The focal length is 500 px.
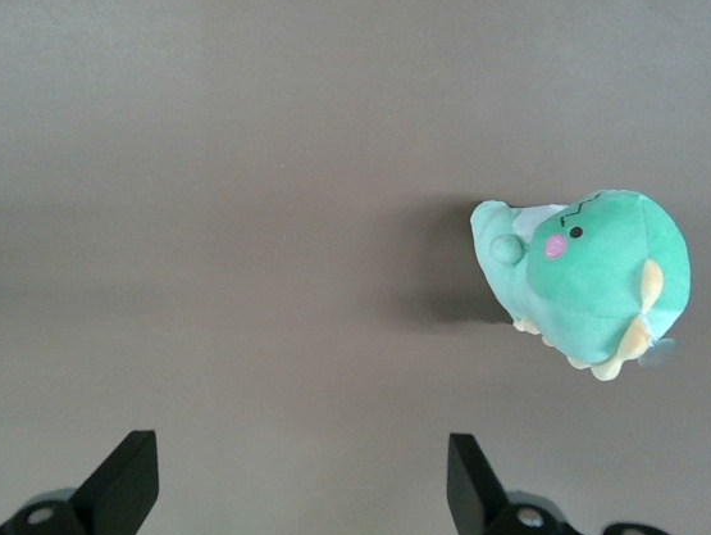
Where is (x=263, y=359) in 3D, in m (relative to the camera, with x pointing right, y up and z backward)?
(-0.096, -0.096, -0.515)

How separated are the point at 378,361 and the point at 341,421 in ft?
0.274

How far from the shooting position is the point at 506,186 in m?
0.476

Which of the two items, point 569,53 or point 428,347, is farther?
point 428,347

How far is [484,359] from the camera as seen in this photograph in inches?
20.99

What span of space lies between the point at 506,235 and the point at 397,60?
0.589 feet

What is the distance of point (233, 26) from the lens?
41.6 centimetres

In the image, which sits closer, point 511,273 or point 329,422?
point 511,273

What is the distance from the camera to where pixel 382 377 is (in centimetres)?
53.1

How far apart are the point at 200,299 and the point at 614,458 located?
50.5 cm

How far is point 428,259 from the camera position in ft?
1.620

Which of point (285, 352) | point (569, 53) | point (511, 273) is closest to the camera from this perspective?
point (511, 273)

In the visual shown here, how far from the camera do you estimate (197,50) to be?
42.0 centimetres

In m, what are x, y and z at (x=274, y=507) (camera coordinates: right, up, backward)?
(-0.095, -0.280, -0.576)

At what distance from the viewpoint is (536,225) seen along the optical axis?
0.386 m

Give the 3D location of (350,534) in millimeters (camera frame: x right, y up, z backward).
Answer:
(-6, -321, -595)

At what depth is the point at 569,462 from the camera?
1.914 ft

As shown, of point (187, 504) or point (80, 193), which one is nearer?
point (80, 193)

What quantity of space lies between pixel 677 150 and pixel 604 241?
0.228 metres

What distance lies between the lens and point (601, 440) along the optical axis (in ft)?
1.891

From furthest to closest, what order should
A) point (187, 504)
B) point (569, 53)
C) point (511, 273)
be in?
point (187, 504)
point (569, 53)
point (511, 273)

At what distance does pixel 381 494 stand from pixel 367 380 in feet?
0.505

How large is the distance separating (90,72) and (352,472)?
1.596 ft
